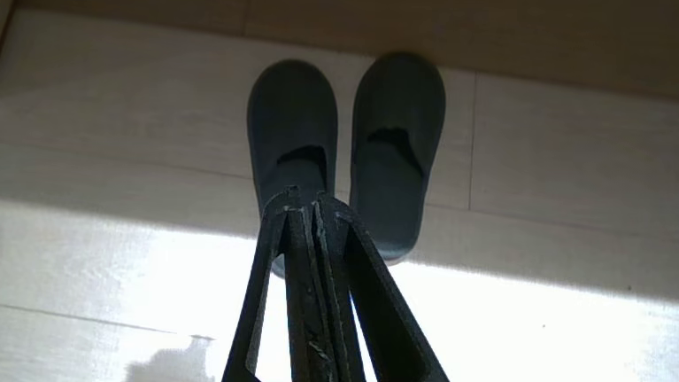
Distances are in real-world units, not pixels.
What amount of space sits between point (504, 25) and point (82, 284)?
2.057 ft

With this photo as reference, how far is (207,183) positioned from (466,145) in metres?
0.320

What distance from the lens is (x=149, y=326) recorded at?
60.4cm

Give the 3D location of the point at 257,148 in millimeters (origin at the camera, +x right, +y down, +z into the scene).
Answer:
(-100, -50, 679)

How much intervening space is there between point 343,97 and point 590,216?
32.9cm

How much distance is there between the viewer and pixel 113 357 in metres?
0.587

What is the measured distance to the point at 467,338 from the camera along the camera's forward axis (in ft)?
2.136

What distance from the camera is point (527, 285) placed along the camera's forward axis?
681mm

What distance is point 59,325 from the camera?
59.0 cm

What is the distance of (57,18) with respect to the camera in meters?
0.718

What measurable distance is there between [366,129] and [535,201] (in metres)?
0.222

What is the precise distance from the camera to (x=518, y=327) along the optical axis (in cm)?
66.3

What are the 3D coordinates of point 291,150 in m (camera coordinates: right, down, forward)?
(-0.055, -0.045, 0.640)

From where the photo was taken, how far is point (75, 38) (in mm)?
712

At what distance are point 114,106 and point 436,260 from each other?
432mm

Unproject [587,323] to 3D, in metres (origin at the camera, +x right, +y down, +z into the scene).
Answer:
(0.277, 0.150, 0.676)

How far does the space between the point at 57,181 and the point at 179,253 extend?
17.2cm

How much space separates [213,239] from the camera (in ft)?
2.128
